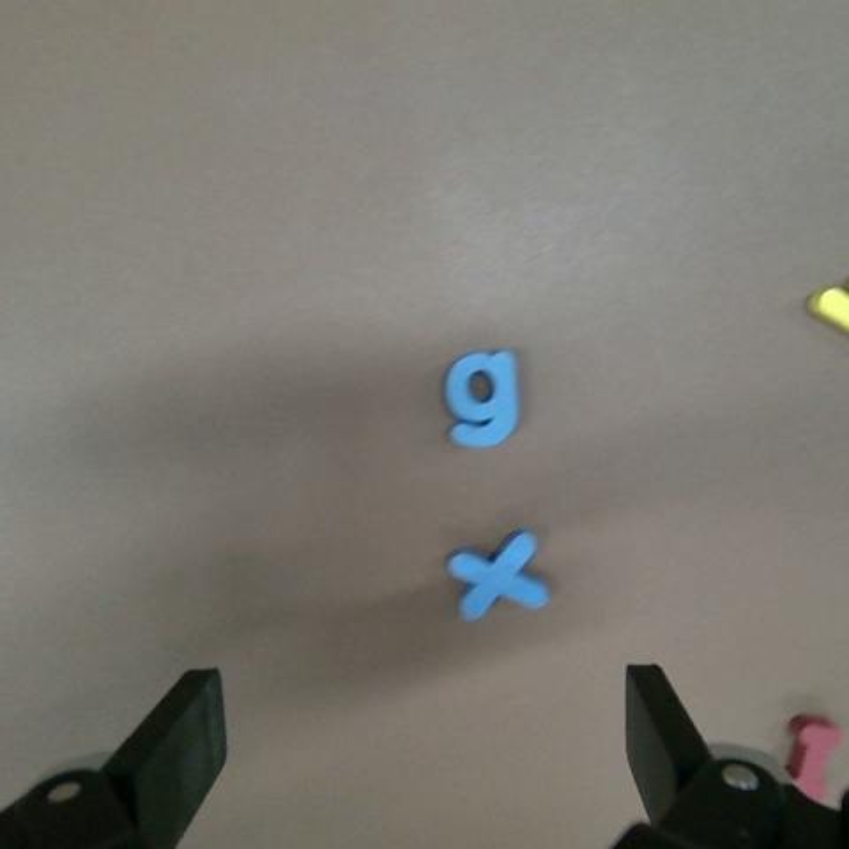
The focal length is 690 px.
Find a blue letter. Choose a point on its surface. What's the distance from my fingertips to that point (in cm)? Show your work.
Where the fingertips would meet: at (425, 676), depth ≈ 16.4 cm
Blue letter: at (489, 420), depth ≈ 24.0 cm
Ahead = object depth - fingertip depth = 24.0 - 16.4 = 7.6 cm
Right of the fingertips ≈ 1.7 cm
Down from the fingertips ≈ -6.2 cm
Total distance = √(ahead² + right² + down²) = √(7.6² + 1.7² + (-6.2)²) = 10.0 cm
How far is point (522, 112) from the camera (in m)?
0.23
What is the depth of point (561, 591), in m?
0.26
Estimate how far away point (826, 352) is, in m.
0.24
